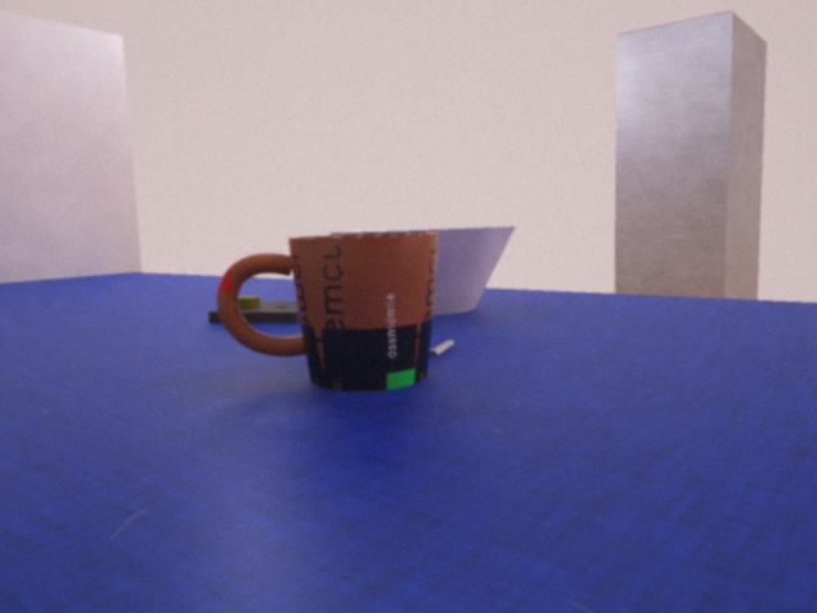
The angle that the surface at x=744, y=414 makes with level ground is 0 degrees.
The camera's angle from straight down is 83 degrees.
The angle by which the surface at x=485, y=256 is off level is 62 degrees.
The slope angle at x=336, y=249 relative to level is 87 degrees.
